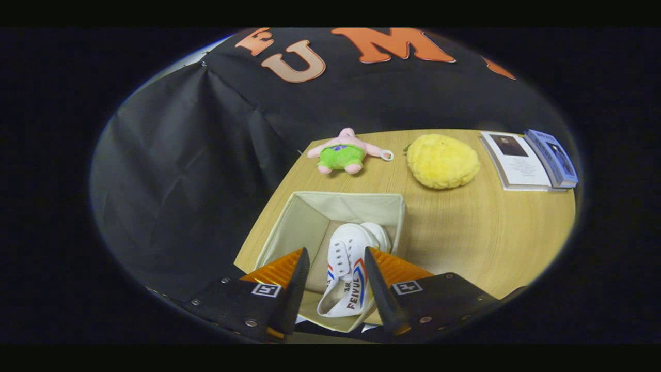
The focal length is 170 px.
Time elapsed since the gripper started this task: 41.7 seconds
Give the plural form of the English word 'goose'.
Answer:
Geese.
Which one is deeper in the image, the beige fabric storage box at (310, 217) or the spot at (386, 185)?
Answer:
the spot at (386, 185)
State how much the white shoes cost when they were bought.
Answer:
I can't tell the price of the shoes from a photo.
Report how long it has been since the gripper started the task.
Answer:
It has been 41.7 seconds since the gripper started the task.
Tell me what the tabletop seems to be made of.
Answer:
Wood or wood-look laminate.
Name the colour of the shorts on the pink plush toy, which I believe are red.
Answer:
They're green, not red.
